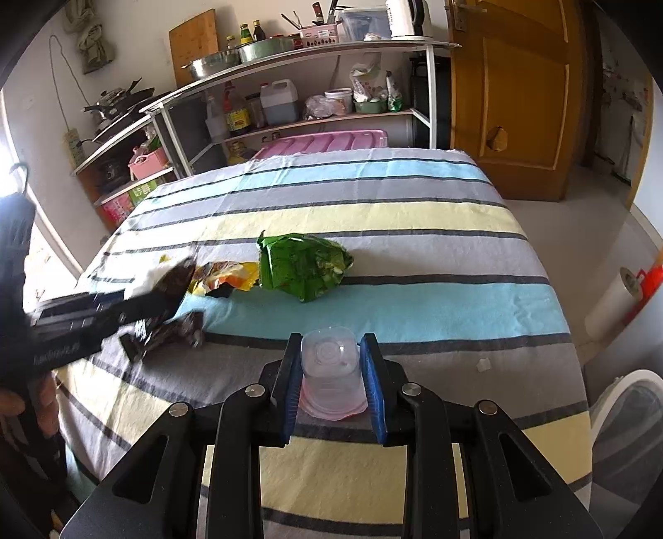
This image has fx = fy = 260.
Would a gripper entering from the right border of the photo reach the striped cloth at [450, 285] sooner than one entering from the left border?
A. no
B. yes
B
Of two statements, 'the striped cloth at [450, 285] is left of the centre' and 'the striped cloth at [450, 285] is right of the centre', which is true, the first or the second?
A. the second
B. the first
A
